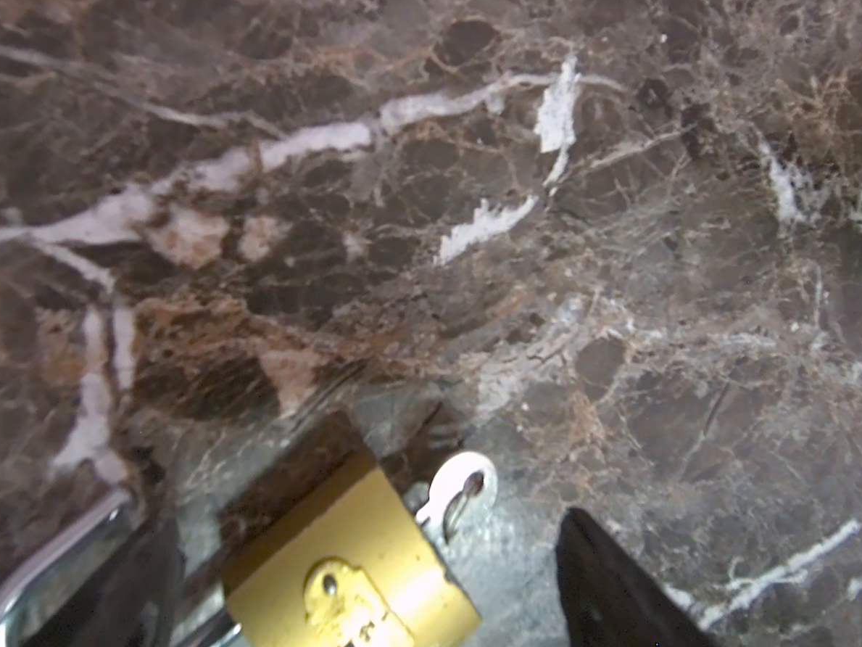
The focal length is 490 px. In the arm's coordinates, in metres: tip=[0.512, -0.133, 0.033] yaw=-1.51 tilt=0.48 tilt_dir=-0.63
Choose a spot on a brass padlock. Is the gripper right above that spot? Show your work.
Brass padlock: pixel (350, 585)
Spot straight below the gripper: (350, 519)
Offset right in the image ≈ -0.001 m
Offset up in the image ≈ -0.013 m
Image right, in the arm's axes = (cos(yaw), sin(yaw)) = (cos(-1.51), sin(-1.51)) = (0.061, -0.998)
Image up, in the arm's axes = (-sin(yaw), cos(yaw)) = (0.998, 0.061)
Move = offset right · image right + offset up · image up = -0.001 · (0.061, -0.998) + (-0.013) · (0.998, 0.061) = (-0.013, 0.000) m
Goal = tip + move = (0.512, -0.133) + (-0.013, 0.000) = (0.499, -0.133) m
Length of the move = √((-0.013)² + 0.000²) = 0.013 m
Lined up (within 0.02 m)? 0.013 < 0.02, so yes
